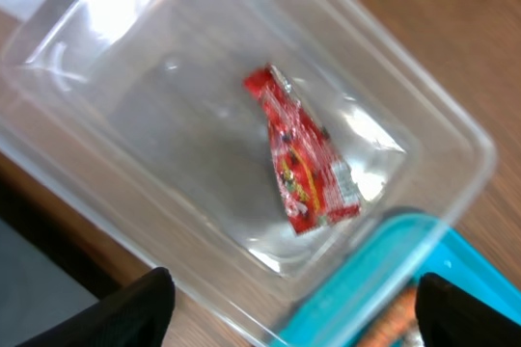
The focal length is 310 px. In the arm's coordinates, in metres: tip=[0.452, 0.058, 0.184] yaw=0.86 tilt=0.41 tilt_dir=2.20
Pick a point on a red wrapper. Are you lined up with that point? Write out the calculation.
Red wrapper: at (300, 153)
Spot straight below the gripper: (274, 199)
Gap right in the image ≈ 0.019 m
Gap up in the image ≈ 0.041 m
Image right, in the arm's axes = (cos(yaw), sin(yaw)) = (cos(0.86), sin(0.86)) = (0.652, 0.758)
Image up, in the arm's axes = (-sin(yaw), cos(yaw)) = (-0.758, 0.652)
Move = gap right × image right + gap up × image up = 0.019 × (0.652, 0.758) + 0.041 × (-0.758, 0.652) = (-0.019, 0.041) m
New position = tip + move = (0.452, 0.058) + (-0.019, 0.041) = (0.433, 0.099) m
Length of the move = √((-0.019)² + 0.041²) = 0.045 m
Lined up (within 0.02 m)? 0.045 ≥ 0.02, so no
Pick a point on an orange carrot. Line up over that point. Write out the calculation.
Orange carrot: at (390, 327)
Spot straight below the gripper: (274, 199)
Gap right in the image ≈ 0.102 m
Gap up in the image ≈ -0.110 m
Image right, in the arm's axes = (cos(yaw), sin(yaw)) = (cos(0.86), sin(0.86)) = (0.652, 0.758)
Image up, in the arm's axes = (-sin(yaw), cos(yaw)) = (-0.758, 0.652)
Move = gap right × image right + gap up × image up = 0.102 × (0.652, 0.758) + (-0.110) × (-0.758, 0.652) = (0.150, 0.006) m
New position = tip + move = (0.452, 0.058) + (0.150, 0.006) = (0.602, 0.064) m
Length of the move = √(0.150² + 0.006²) = 0.150 m
Lined up before moving (within 0.02 m)? 0.150 ≥ 0.02, so no
